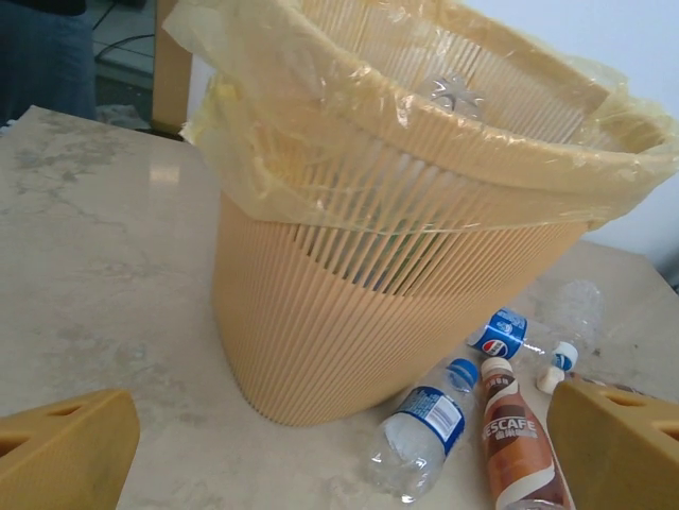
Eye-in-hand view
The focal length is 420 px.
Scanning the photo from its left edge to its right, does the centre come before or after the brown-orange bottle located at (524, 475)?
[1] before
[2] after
1
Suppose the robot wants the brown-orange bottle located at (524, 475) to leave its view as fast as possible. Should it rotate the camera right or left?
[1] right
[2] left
2
